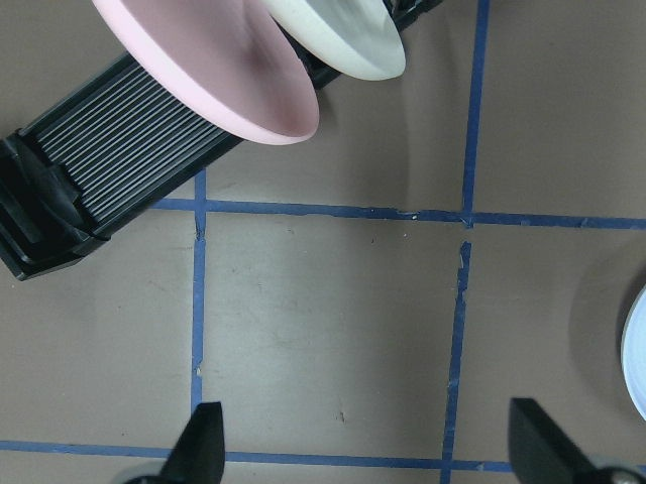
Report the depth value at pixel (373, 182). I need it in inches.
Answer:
16.7 inches
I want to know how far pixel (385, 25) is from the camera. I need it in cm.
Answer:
35.4 centimetres
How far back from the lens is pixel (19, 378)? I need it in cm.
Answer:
44.4 centimetres
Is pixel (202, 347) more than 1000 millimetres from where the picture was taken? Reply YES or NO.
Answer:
NO
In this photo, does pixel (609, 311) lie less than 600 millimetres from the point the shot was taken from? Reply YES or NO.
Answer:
YES
